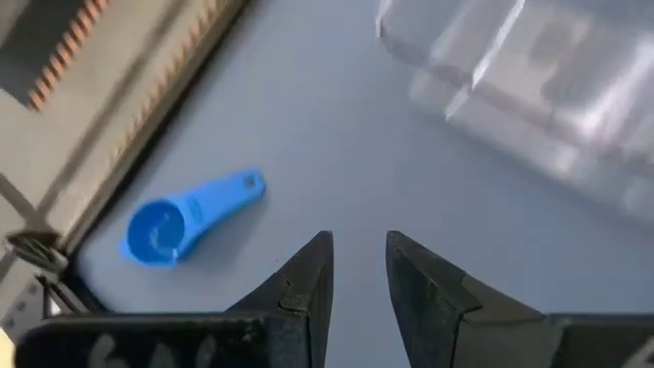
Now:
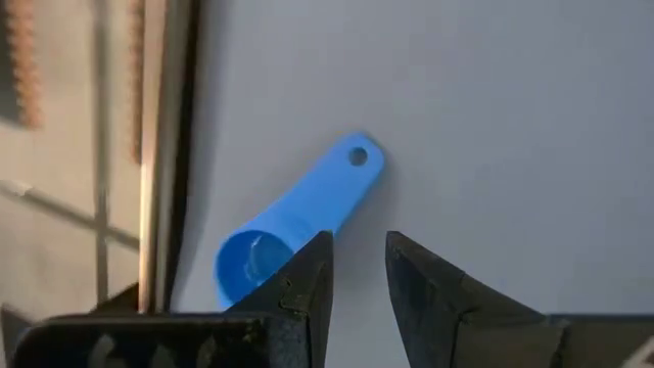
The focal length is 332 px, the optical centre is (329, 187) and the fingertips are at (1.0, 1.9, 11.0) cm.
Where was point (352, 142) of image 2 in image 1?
[249, 171]
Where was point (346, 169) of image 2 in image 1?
[240, 186]
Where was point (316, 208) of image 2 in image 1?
[215, 201]
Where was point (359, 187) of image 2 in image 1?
[241, 197]
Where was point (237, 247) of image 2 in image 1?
[150, 216]
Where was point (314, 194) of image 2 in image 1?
[213, 191]
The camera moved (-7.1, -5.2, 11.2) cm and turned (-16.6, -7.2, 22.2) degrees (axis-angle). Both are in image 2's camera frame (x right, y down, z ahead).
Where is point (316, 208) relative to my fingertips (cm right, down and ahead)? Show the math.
In image 1: (215, 201)
Lens distortion: small
Without the rotation = (215, 201) rotated by (16.6, 7.2, -22.2) degrees = (253, 141)
Disparity in y = 141 − 208 = -67 px
Pixels from centre = 141 − 187 = -46 px
Depth = (focal length × move down − pixels from centre × move ahead) ÷ disparity = (332 × (-5.2) − (-46) × 11.2) ÷ (-67) = (-1726.4 − (-515.2)) ÷ (-67) = -1211.2 ÷ (-67) = 18.1 cm
Right of the camera = (x − centre x) × depth ÷ focal length = (316 − 329) × 18.1 ÷ 332 = -0.7 cm
Down from the camera = (y − centre y) × depth ÷ focal length = (208 − 187) × 18.1 ÷ 332 = 1.1 cm
Offset = (right, down, depth) − fingertips = (-0.7, 1.1, 18.1) − (1.0, 1.9, 11.0) = (-1.7, -0.8, 7.1) cm
Is that point where the fingertips would close? no
